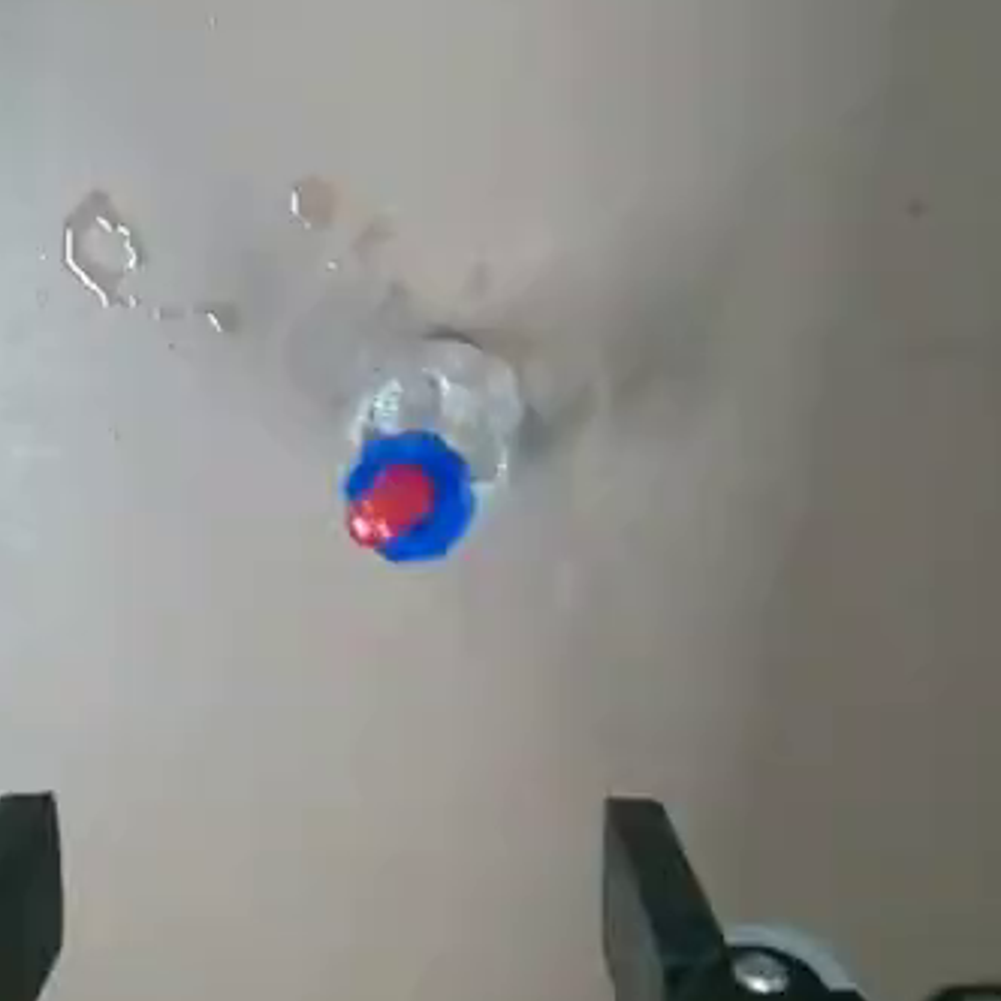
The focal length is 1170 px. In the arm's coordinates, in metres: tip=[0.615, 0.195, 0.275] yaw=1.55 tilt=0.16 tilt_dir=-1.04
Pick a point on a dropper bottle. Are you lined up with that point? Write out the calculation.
Dropper bottle: pixel (420, 471)
Where the gripper would land: (456, 503)
Gap right in the picture ≈ -0.009 m
Gap up in the picture ≈ 0.009 m
Picture right, in the arm's axes = (cos(yaw), sin(yaw)) = (cos(1.55), sin(1.55)) = (0.021, 1.000)
Picture up, in the arm's axes = (-sin(yaw), cos(yaw)) = (-1.000, 0.021)
Move = gap right × picture right + gap up × picture up = -0.009 × (0.021, 1.000) + 0.009 × (-1.000, 0.021) = (-0.009, -0.009) m
Target = tip + move = (0.615, 0.195) + (-0.009, -0.009) = (0.606, 0.186) m
Length of the move = √((-0.009)² + (-0.009)²) = 0.013 m
Lined up (within 0.02 m)? 0.013 < 0.02, so yes
